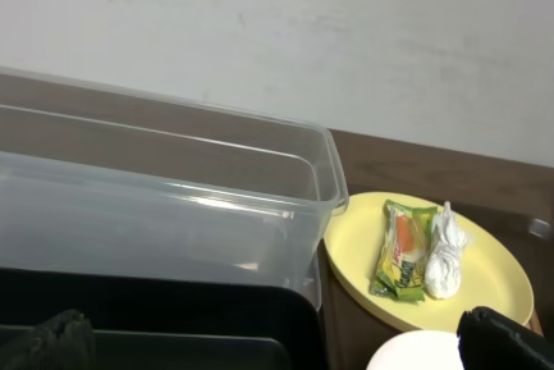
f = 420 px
Would the left arm have the shorter reach to the yellow plate near column 494, row 287, if arms stood at the photo's left and right edges?
No.
Placing a thin print of this photo face down on a lightbox and looking down through the paper, which side would the yellow plate near column 494, row 287 appear on: left or right?
Left.
